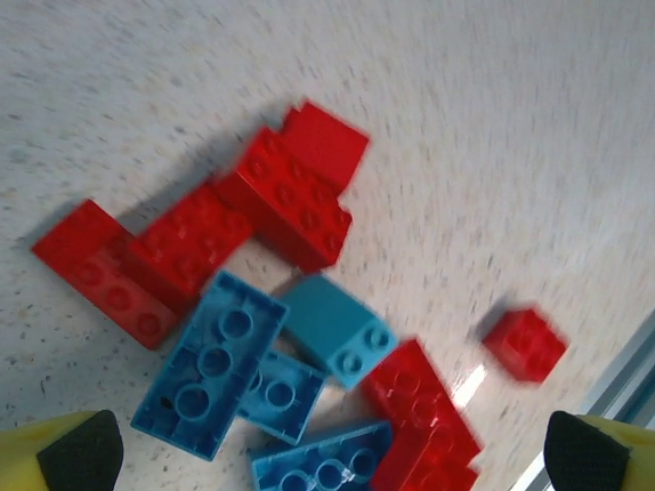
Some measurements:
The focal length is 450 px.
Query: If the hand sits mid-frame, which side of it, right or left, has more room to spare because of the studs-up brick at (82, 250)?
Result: right
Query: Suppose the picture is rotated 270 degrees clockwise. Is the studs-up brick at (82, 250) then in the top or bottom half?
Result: bottom
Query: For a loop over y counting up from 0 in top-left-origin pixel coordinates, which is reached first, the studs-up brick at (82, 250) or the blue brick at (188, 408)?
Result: the studs-up brick
